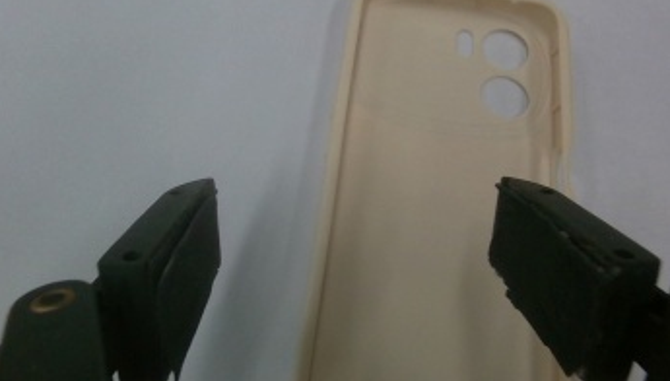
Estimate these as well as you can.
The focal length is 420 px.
**Which is farther away in this picture, point 535,343 or point 568,234?**
Point 535,343

**So how far away from us is point 197,45 in this picture (inches)?**
6.0 inches

**Quick one: depth of point 457,129 (inches)?**
6.0 inches

**Point 568,234 from point 457,129, distance (inches)?**
3.3 inches

**i need the depth for point 270,45
In inches, please.**
6.1 inches

**Distance from camera to point 630,170: does it exceed 20 inches?**
Nope

**Straight-line distance, point 630,170 to point 197,45 (inches)?**
6.5 inches

